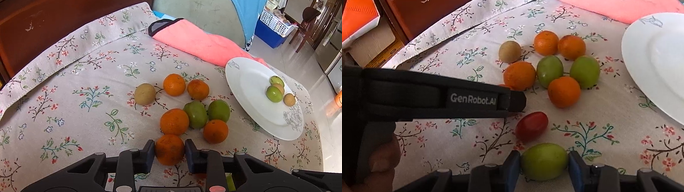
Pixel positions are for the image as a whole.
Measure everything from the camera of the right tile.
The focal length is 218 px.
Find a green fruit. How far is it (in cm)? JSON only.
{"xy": [544, 161], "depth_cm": 12.9}
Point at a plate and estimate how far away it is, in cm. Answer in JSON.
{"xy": [672, 84], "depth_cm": 19.4}
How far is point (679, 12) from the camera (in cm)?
25.8
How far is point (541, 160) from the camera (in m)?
0.13
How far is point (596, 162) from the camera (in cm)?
16.6
